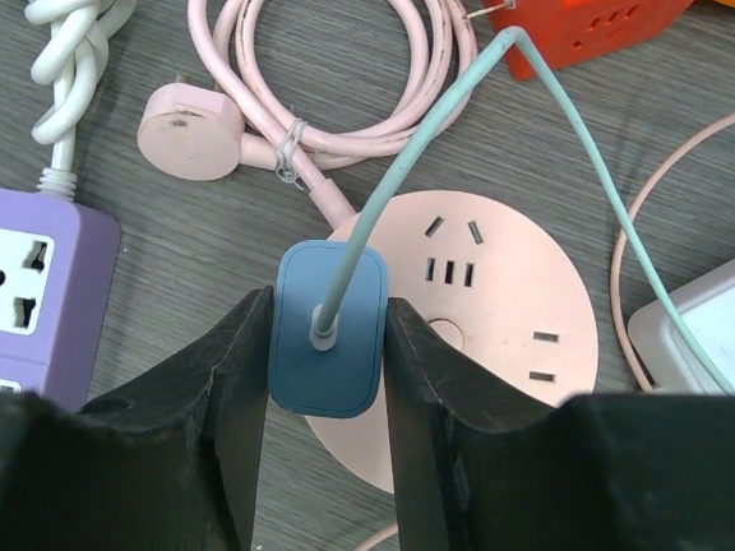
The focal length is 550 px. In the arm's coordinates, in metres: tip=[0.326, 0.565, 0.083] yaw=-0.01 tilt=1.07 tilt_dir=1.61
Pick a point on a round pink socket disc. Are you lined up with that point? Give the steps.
Round pink socket disc: at (484, 273)
Going straight down, the gripper lands at: (327, 308)
Offset right in the image ≈ 0.048 m
Offset up in the image ≈ 0.014 m
Image right, in the arm's axes = (cos(yaw), sin(yaw)) = (cos(-0.01), sin(-0.01)) = (1.000, -0.010)
Image up, in the arm's axes = (-sin(yaw), cos(yaw)) = (0.010, 1.000)
Move = offset right × image right + offset up × image up = 0.048 × (1.000, -0.010) + 0.014 × (0.010, 1.000) = (0.048, 0.014) m
Goal = tip + move = (0.326, 0.565) + (0.048, 0.014) = (0.374, 0.579) m
Distance to move = √(0.048² + 0.014²) = 0.050 m
Lined up (within 0.02 m)? 0.050 ≥ 0.02, so no
